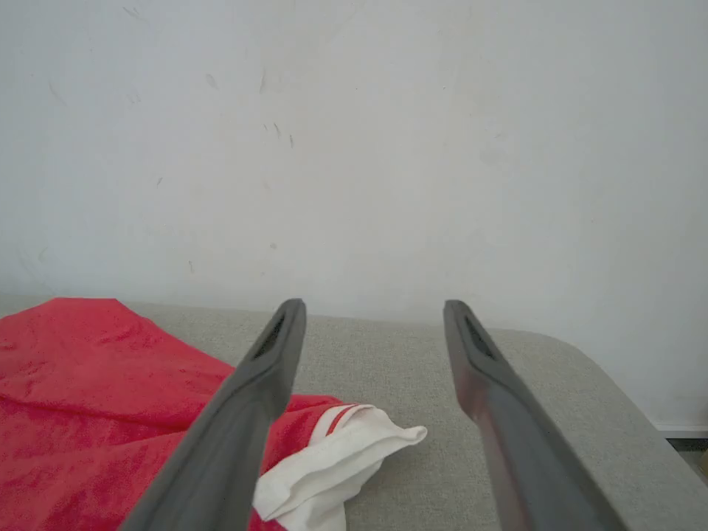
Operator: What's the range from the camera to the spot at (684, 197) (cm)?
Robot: It's 48cm away.
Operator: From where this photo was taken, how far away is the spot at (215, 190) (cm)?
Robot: The depth is 51cm.
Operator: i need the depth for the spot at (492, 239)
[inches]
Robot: Estimated at 21in.
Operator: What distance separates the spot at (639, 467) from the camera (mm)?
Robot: Estimated at 291mm.
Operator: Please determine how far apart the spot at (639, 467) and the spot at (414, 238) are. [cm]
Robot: Close to 35cm.
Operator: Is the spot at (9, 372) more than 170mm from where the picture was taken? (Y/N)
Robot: Y
